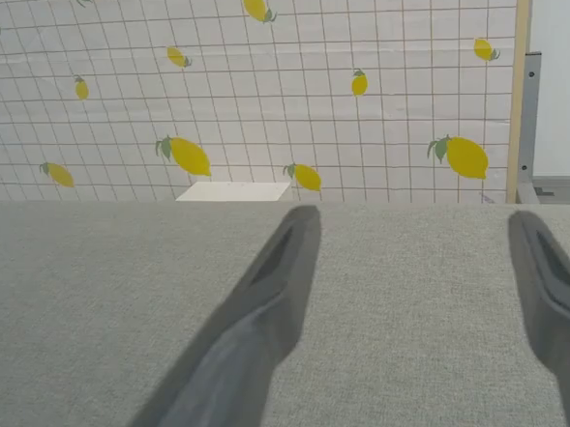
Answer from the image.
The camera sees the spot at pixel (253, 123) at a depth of 101.8cm.
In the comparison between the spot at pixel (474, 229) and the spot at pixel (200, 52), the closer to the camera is the spot at pixel (474, 229).
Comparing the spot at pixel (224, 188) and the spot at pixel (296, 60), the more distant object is the spot at pixel (224, 188).
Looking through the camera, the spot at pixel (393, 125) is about 91.6cm away.
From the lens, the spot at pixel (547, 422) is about 22.0cm away.
